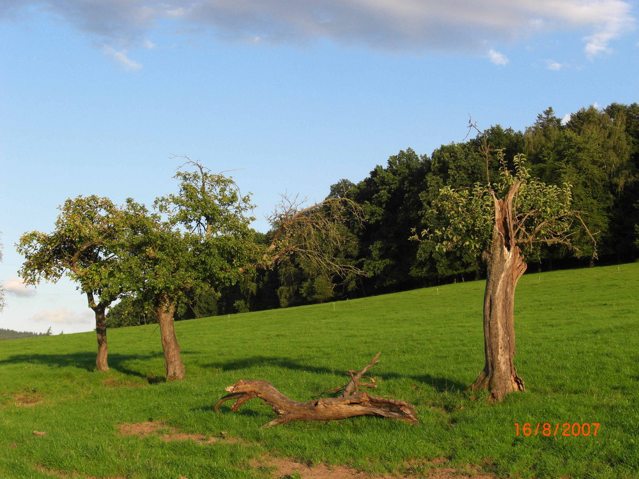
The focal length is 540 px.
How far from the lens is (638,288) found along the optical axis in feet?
149

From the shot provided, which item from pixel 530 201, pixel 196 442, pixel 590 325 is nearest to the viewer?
pixel 196 442

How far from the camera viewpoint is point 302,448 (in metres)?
12.0

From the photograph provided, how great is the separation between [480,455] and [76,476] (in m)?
8.28

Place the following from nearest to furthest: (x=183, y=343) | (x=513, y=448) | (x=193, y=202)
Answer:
1. (x=513, y=448)
2. (x=193, y=202)
3. (x=183, y=343)

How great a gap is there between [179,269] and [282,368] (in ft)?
20.4

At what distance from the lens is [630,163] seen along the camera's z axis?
75438 millimetres

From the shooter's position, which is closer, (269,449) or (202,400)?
(269,449)

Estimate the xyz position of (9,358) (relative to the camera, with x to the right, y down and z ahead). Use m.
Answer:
(-22.75, 8.76, 39.91)

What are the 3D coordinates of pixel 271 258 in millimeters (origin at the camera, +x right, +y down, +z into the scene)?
(-2177, 862, 24844)

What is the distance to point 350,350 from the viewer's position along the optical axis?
2953cm

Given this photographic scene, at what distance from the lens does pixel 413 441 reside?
11695mm

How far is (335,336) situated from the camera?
37688 millimetres

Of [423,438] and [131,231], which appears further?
[131,231]

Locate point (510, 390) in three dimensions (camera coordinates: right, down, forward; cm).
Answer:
(510, 404, 1453)

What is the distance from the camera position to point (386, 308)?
190ft

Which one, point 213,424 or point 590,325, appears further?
point 590,325

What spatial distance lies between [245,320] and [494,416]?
51.0 m

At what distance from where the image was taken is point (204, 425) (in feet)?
47.7

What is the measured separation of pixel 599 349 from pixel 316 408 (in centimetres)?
1337

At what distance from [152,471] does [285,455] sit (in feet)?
9.05

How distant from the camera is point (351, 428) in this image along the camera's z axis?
43.2 feet

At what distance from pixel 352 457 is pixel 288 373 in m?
11.4
